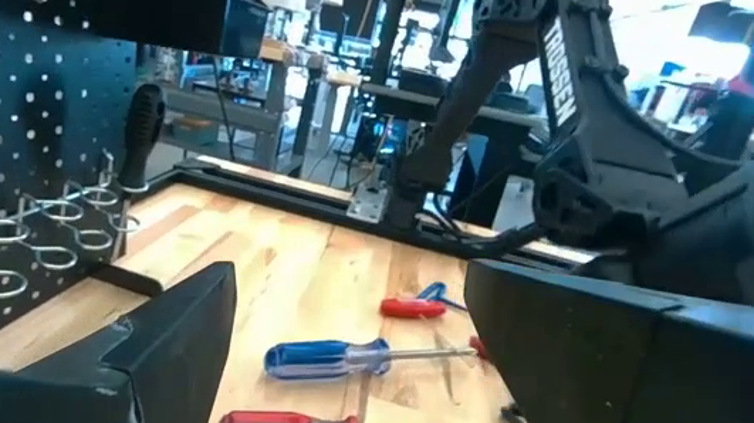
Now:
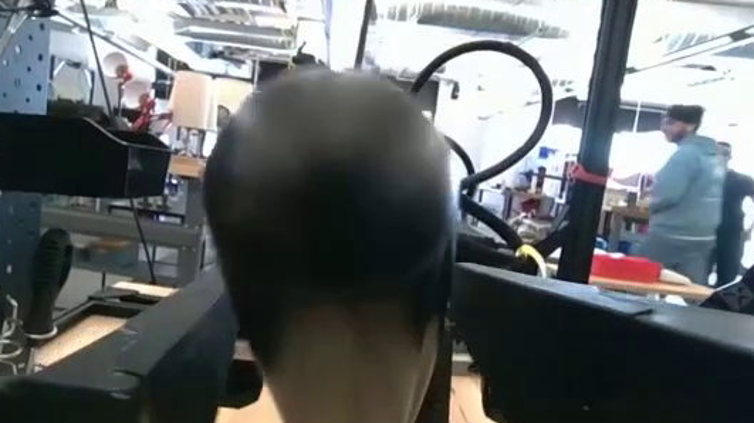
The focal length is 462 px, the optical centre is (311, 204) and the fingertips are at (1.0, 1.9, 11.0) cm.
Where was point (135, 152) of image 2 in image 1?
[233, 3]
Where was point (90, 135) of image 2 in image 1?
out of view
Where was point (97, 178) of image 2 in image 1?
[192, 26]
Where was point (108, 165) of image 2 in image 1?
[204, 13]
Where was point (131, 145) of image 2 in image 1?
out of view
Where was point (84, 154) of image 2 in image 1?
out of view
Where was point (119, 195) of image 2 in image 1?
[213, 50]
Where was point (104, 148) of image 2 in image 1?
out of view
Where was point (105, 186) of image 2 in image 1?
[200, 39]
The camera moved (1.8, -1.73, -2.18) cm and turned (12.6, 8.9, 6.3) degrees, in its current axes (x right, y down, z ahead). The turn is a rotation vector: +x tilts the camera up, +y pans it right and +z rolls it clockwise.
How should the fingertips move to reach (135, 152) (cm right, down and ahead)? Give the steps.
In image 1: (233, 3)
Lens distortion: small
Without the rotation = (233, 3) rotated by (-12.6, -8.9, -6.3) degrees = (148, 122)
Shift in y = 122 - 152 = -30 px
Pixels from centre = 122 - 204 = -82 px
Depth = (focal length * move down - pixels from centre * move ahead) / shift = (462 * (-1.73) - (-82) * (-2.18)) / (-30) = (-799.26 - 178.76) / (-30) = -978.02 / (-30) = 32.6 cm
Right of the camera = (x - centre x) * depth / focal length = (135 - 311) * 32.6 / 462 = -12.4 cm
Down from the camera = (y - centre y) * depth / focal length = (152 - 204) * 32.6 / 462 = -3.7 cm
Offset = (right, down, depth) - fingertips = (-12.4, -3.7, 32.6) - (1.0, 1.9, 11.0) = (-13.4, -5.6, 21.6) cm
Would closing now pinch that exact spot? no
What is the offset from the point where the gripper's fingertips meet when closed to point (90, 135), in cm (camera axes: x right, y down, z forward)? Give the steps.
In image 1: out of view, so can't triangulate
Depth ≈ 31.0 cm
Right of the camera ≈ -15.0 cm
Down from the camera ≈ -4.7 cm
Offset = (right, down, depth) - fingertips = (-15.0, -4.7, 31.0) - (1.0, 1.9, 11.0) = (-16.0, -6.6, 20.0) cm
Would closing now pinch that exact spot? no
